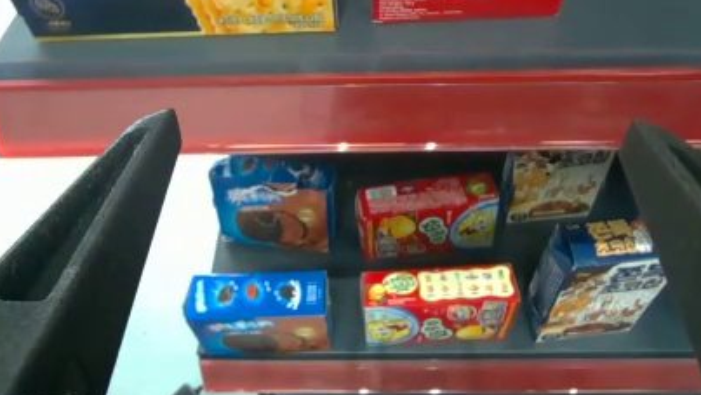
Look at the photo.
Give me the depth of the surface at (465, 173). 0.59 m
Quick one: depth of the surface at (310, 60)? 0.25 m
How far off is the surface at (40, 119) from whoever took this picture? 0.27 m
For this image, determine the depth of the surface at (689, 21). 0.27 m
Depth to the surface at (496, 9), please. 0.26 m
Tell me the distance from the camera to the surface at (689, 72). 0.23 m
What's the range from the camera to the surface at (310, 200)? 0.59 m
